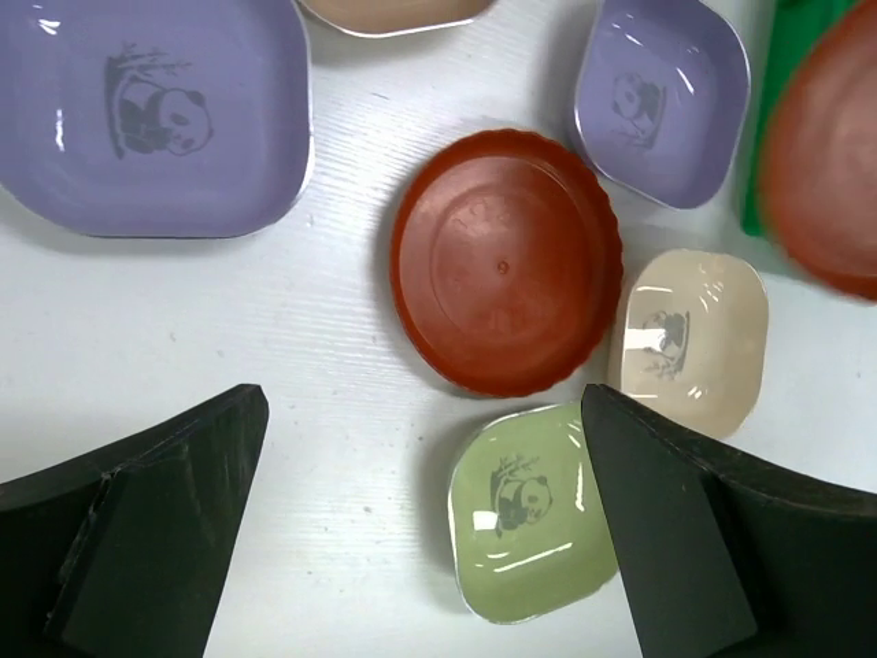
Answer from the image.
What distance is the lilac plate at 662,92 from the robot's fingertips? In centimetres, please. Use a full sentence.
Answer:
The Euclidean distance from the gripper fingertips to the lilac plate at 662,92 is 36.4 cm.
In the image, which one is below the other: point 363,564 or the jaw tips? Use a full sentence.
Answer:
Point 363,564 appears below the jaw tips in the image.
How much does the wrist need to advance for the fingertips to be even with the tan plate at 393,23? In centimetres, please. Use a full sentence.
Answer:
Projected onto the approach axis, the distance from the fingertips to the tan plate at 393,23 comes to 25.8 cm.
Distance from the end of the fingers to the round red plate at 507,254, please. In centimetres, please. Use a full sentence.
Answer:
From the fingertips, the distance to the round red plate at 507,254 comes to 23.0 cm.
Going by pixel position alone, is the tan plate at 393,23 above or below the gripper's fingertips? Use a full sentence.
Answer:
In the photo, the tan plate at 393,23 is above the gripper's fingertips.
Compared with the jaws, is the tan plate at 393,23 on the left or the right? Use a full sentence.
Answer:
Relative to the end effector, the tan plate at 393,23 falls on the left.
